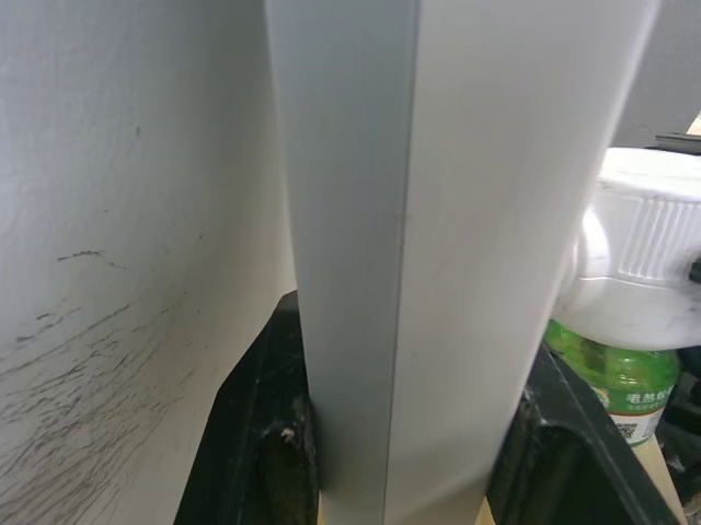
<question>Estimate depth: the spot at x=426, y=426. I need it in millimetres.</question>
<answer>I'd say 57 mm.</answer>
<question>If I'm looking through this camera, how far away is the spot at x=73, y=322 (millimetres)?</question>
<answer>Around 71 mm.</answer>
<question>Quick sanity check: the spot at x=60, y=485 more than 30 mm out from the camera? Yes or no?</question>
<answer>yes</answer>
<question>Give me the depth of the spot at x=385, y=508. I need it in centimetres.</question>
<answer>Its depth is about 6.5 cm.</answer>
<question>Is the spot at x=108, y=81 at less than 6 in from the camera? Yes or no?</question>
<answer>yes</answer>
